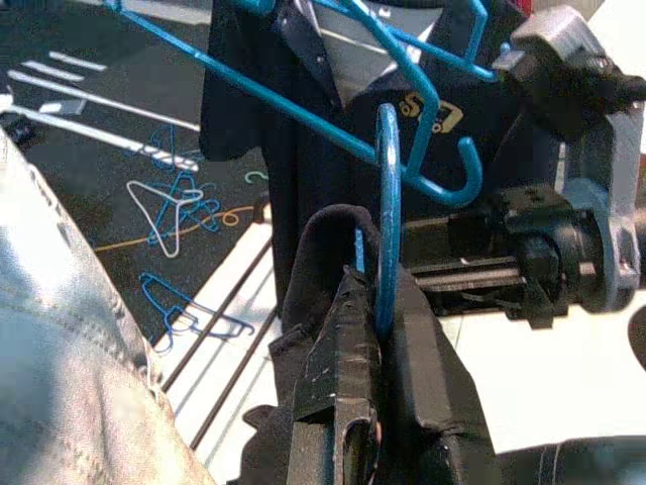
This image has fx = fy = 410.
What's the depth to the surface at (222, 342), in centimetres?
89 centimetres from the camera.

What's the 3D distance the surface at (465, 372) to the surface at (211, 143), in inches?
Just about 25 inches.

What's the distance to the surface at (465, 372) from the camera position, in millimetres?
About 66 millimetres.

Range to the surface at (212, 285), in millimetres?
Maybe 981 millimetres.

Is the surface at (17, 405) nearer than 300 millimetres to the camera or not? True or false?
True.

